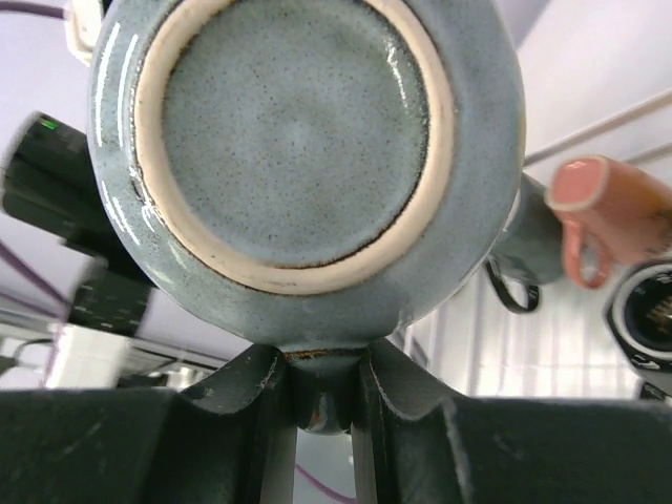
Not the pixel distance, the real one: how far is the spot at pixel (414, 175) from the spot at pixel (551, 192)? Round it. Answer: 0.28 metres
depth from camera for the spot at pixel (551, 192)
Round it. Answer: 0.30 metres
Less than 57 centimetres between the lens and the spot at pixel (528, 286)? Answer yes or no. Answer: Yes
